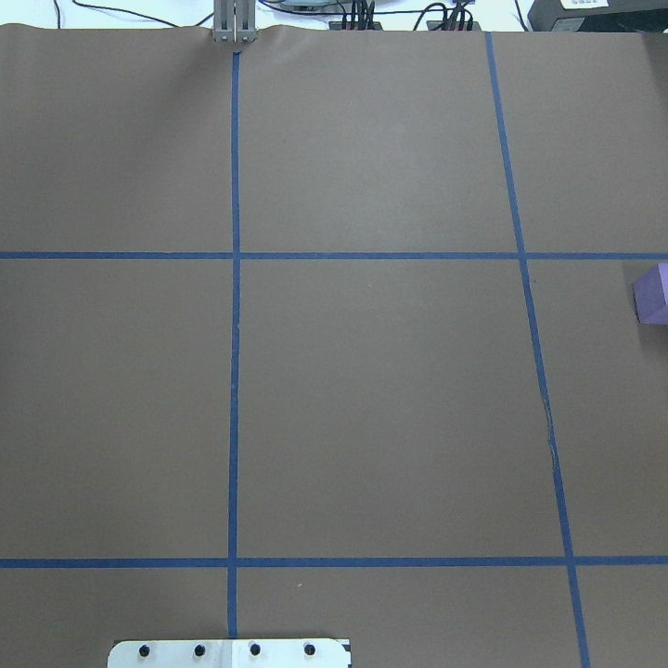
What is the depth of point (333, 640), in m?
0.721
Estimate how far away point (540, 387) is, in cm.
83.9
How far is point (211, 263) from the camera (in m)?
0.895
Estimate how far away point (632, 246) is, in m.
0.912
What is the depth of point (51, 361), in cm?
84.8
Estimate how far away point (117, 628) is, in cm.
73.3
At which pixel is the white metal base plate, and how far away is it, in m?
(235, 653), 0.705 m
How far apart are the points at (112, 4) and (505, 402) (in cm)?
98.8
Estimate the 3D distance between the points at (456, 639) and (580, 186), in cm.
65.0
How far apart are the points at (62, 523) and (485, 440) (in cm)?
53.3
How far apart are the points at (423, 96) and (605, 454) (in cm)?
58.0
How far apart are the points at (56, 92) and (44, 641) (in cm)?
77.2
